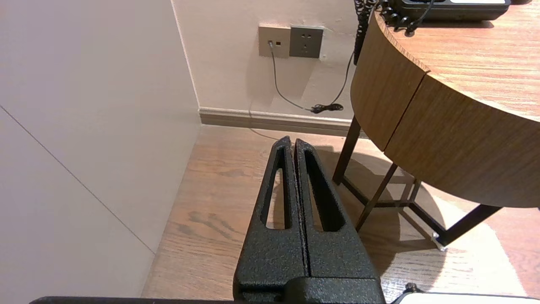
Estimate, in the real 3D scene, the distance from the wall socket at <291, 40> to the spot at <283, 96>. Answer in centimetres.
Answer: About 23.9 cm
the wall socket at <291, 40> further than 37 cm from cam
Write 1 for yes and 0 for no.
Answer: 1
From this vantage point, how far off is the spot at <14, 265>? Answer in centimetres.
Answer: About 30.2 cm
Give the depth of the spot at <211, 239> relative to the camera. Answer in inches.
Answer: About 34.7 in
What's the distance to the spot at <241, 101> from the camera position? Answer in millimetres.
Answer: About 1142 mm
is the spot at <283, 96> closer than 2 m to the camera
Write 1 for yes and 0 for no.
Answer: 1
